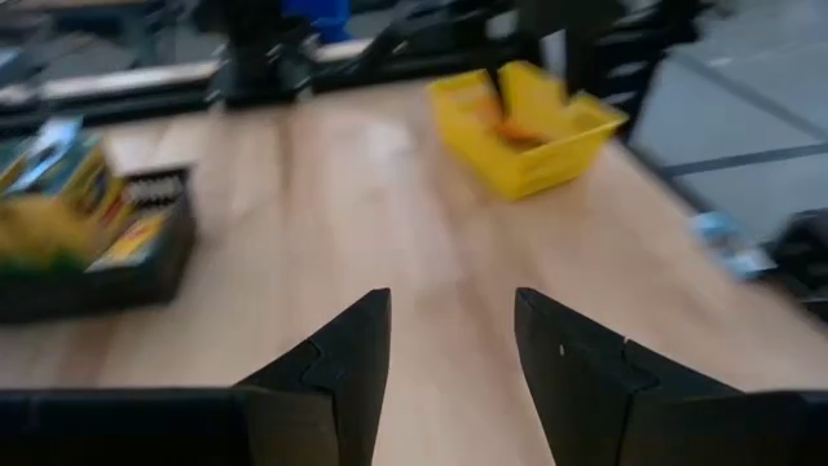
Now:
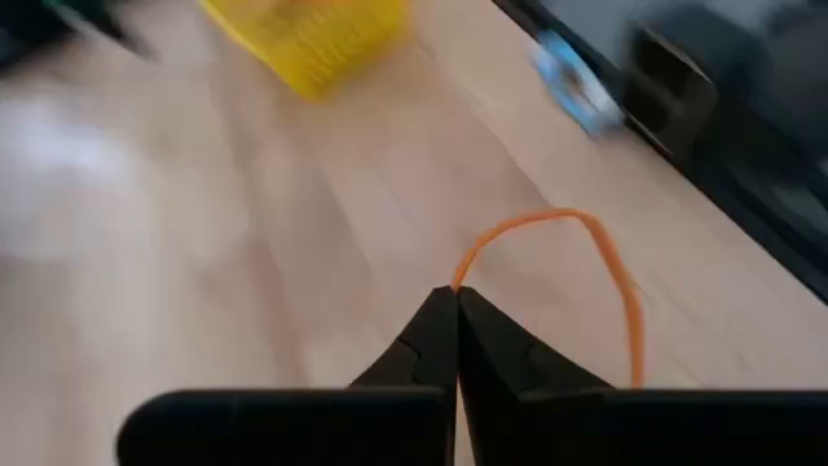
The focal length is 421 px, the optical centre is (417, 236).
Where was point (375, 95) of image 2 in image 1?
[560, 210]
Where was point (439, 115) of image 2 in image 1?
[614, 237]
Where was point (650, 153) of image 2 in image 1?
[783, 302]
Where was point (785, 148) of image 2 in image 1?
out of view
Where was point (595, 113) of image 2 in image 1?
[742, 265]
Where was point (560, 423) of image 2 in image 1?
on the gripper
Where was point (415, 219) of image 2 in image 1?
[604, 300]
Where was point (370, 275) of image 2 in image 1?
hidden
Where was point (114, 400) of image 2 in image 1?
hidden
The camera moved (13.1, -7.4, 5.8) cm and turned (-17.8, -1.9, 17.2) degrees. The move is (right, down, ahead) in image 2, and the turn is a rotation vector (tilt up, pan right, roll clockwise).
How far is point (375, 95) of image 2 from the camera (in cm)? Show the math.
Same point in image 1: (560, 210)
Lens distortion: small
Corrected for the turn = (560, 210) rotated by (17.8, 1.9, -17.2) degrees = (553, 23)
Disparity in x = 553 − 375 = 178 px
Pixels from centre = 553 − 417 = 136 px
Depth = (focal length × move right − pixels from centre × move ahead) / disparity = (421 × 13.1 − 136 × 5.8) / 178 = (5515.1 − 788.8) / 178 = 4726.3 / 178 = 26.6 cm
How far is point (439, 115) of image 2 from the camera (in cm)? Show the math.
Same point in image 1: (614, 237)
Lens distortion: small
Corrected for the turn = (614, 237) rotated by (17.8, 1.9, -17.2) degrees = (616, 35)
Disparity in x = 616 − 439 = 177 px
Pixels from centre = 616 − 417 = 199 px
Depth = (focal length × move right − pixels from centre × move ahead) / disparity = (421 × 13.1 − 199 × 5.8) / 177 = (5515.1 − 1154.2) / 177 = 4360.9 / 177 = 24.6 cm
